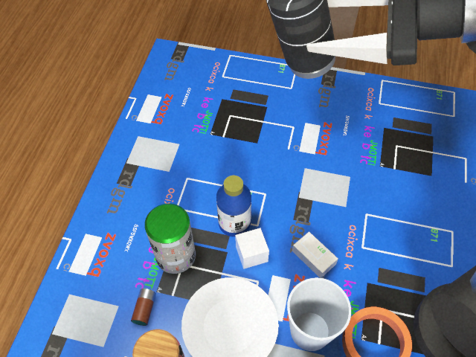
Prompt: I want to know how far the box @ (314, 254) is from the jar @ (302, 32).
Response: The estimated distance from the jar @ (302, 32) to the box @ (314, 254) is 34.7 cm.

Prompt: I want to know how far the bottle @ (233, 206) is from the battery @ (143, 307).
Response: The estimated distance from the battery @ (143, 307) to the bottle @ (233, 206) is 20.5 cm.

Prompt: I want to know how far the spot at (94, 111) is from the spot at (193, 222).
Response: The estimated distance from the spot at (193, 222) to the spot at (94, 111) is 119.8 cm.

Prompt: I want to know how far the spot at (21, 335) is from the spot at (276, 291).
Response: The estimated distance from the spot at (276, 291) to the spot at (21, 335) is 39.7 cm.

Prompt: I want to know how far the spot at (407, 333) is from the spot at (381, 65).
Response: The estimated distance from the spot at (381, 65) to the spot at (407, 333) is 150.4 cm.

